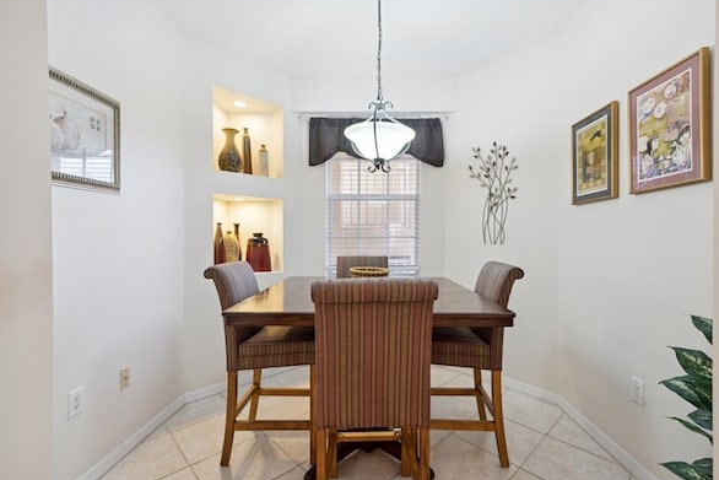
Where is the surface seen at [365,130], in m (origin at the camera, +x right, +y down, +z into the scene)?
(0.03, -0.60, 1.85)

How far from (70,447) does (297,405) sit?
1.15 meters

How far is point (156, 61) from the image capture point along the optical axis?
212cm

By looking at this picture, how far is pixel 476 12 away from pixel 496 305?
6.20 ft

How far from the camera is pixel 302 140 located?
10.1ft

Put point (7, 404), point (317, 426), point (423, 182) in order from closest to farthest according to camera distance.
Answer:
1. point (7, 404)
2. point (317, 426)
3. point (423, 182)

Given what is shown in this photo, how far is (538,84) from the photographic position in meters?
2.40

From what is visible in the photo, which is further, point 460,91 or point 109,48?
point 460,91

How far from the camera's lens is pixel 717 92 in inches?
22.0

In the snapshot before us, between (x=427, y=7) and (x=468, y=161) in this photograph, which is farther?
(x=468, y=161)

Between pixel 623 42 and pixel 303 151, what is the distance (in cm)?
234

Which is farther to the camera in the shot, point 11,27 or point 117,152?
point 117,152

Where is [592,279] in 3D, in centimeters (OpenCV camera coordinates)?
(137, 23, 191)

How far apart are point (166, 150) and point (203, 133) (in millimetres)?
342

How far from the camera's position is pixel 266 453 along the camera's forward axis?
5.83ft

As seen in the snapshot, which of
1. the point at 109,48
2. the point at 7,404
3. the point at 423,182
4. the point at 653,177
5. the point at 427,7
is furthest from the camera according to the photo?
the point at 423,182

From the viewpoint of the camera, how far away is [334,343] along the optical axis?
3.85 ft

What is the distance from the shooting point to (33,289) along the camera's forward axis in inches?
26.7

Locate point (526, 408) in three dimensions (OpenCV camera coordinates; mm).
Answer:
(1142, 1143, 2213)

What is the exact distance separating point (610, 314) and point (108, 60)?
115 inches

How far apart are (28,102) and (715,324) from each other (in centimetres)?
136

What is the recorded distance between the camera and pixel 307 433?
1966 millimetres

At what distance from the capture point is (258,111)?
9.92 ft
